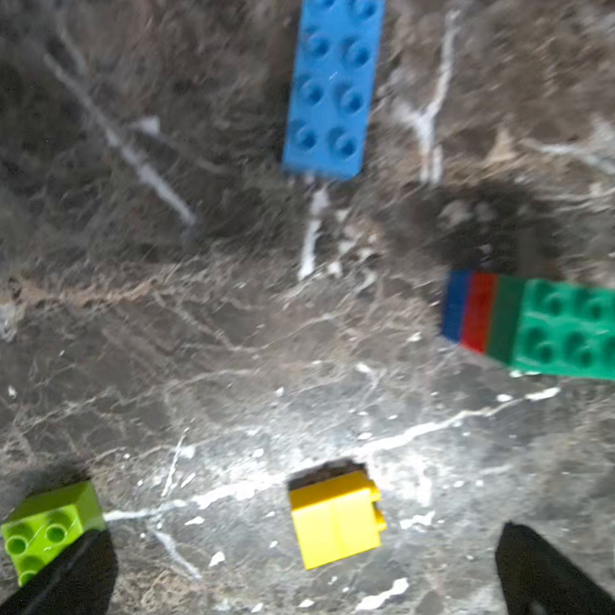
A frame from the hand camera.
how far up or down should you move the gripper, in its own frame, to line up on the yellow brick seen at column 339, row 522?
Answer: down by 7.9 centimetres
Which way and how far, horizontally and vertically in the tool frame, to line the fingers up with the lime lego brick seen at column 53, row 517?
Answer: left by 10.6 centimetres and down by 5.9 centimetres
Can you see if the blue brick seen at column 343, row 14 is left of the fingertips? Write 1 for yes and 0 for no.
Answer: 0
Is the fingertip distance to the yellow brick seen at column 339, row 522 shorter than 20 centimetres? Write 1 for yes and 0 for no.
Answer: 1
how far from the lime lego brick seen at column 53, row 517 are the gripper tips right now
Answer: about 13.2 centimetres
